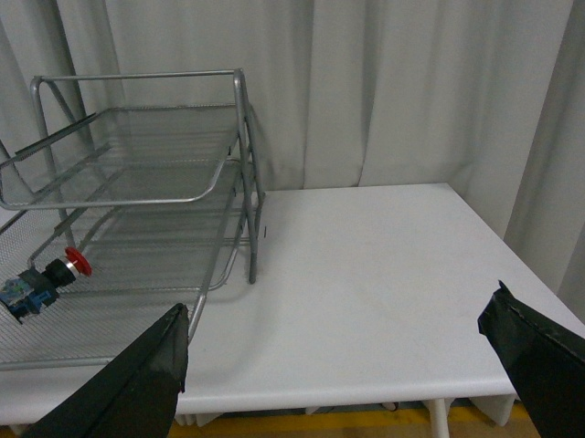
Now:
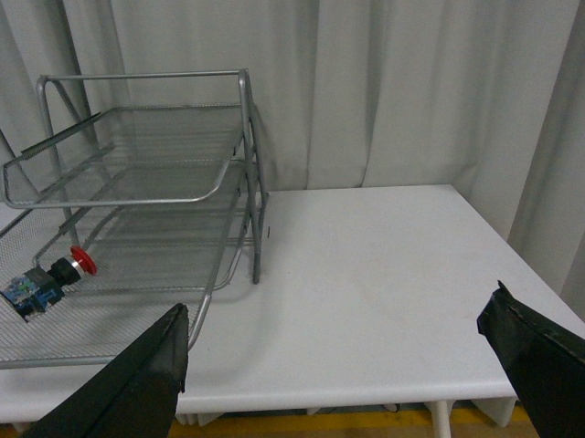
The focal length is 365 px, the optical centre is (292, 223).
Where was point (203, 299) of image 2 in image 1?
[198, 300]
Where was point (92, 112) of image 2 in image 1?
[87, 113]
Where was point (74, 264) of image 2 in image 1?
[69, 265]
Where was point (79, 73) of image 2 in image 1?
[73, 73]
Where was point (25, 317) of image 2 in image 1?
[19, 318]
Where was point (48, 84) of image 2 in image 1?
[42, 84]
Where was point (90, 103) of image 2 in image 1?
[85, 104]
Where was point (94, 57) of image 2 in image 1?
[89, 58]
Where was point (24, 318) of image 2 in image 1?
[18, 319]
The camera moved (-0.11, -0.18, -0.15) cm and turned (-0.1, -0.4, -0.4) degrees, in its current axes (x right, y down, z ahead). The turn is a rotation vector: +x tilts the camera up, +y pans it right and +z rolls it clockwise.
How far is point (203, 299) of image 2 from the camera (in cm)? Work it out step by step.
Same point in image 1: (198, 300)
Lens distortion: small
With the camera's turn undone = (198, 300) rotated by (0.1, 0.4, 0.4) degrees = (200, 299)
Disparity in x = 200 - 203 = -3 px, too small to triangulate
Depth by eye ≈ 34.9 cm
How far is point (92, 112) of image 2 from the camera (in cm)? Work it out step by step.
Same point in image 1: (87, 113)
Lens distortion: small
With the camera's turn undone = (87, 113) rotated by (0.1, 0.4, 0.4) degrees = (91, 111)
Disparity in x = 91 - 92 = -1 px, too small to triangulate
Depth by eye ≈ 64.3 cm
